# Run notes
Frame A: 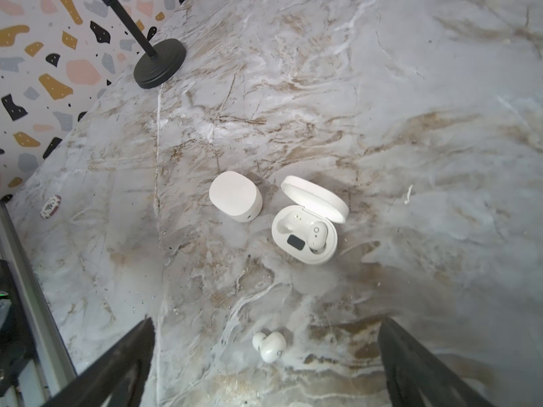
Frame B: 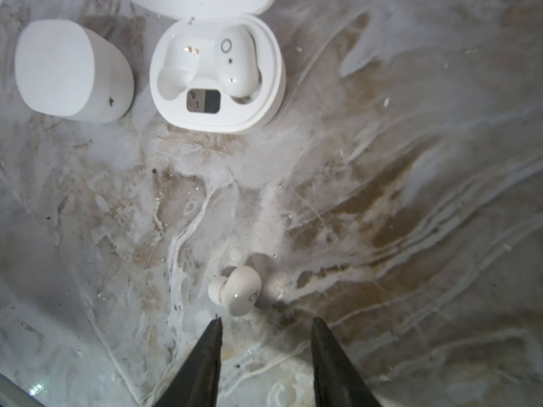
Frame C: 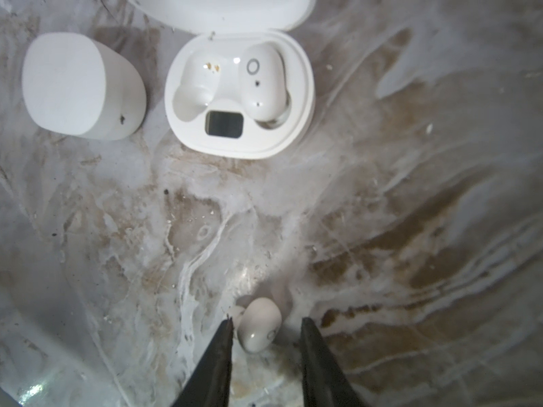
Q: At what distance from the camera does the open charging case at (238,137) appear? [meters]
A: 0.080
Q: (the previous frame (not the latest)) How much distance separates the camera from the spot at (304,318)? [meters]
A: 0.105
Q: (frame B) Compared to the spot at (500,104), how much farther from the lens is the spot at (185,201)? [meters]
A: 0.043
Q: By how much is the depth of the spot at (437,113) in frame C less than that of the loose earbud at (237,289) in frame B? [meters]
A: 0.022
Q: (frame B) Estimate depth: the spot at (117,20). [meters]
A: 0.120
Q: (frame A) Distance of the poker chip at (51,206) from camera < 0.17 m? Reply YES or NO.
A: NO
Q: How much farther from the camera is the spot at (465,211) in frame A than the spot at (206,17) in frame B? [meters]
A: 0.092
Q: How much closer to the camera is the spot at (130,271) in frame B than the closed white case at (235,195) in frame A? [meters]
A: 0.092
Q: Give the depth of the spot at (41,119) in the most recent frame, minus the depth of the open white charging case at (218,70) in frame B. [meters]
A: 0.024
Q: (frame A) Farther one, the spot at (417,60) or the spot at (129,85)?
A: spot at (129,85)
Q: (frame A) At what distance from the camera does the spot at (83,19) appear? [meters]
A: 0.481
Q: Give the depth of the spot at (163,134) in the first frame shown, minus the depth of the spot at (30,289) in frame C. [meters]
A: 0.190
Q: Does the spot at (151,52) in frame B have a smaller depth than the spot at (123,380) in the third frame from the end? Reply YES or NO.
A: NO
